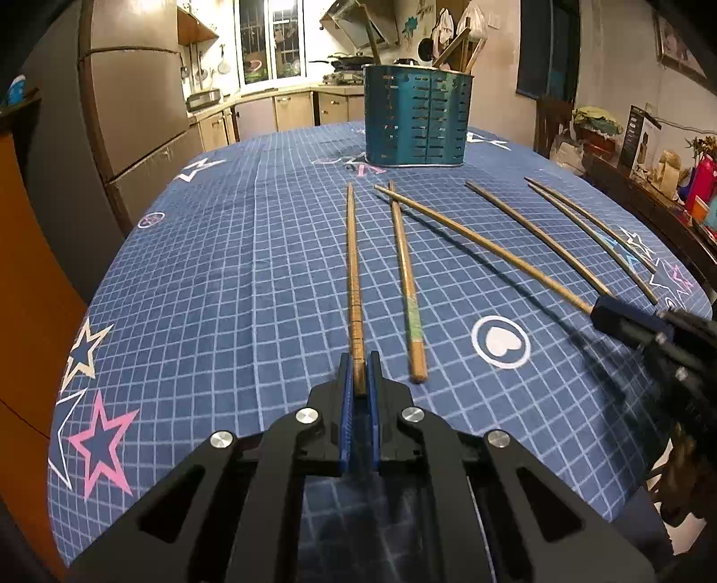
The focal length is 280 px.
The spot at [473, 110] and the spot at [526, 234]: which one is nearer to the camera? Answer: the spot at [526, 234]
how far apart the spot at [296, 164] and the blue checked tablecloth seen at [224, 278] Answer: 24.4 cm
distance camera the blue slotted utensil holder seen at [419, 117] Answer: 28.9 cm
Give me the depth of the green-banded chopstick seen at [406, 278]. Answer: 17.3 cm
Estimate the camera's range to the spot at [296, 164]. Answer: 35.4 cm
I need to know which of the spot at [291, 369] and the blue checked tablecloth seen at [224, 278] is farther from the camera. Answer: the blue checked tablecloth seen at [224, 278]
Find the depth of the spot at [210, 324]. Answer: 15.3 cm
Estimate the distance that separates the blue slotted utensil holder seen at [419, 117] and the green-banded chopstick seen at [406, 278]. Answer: 24.8 cm
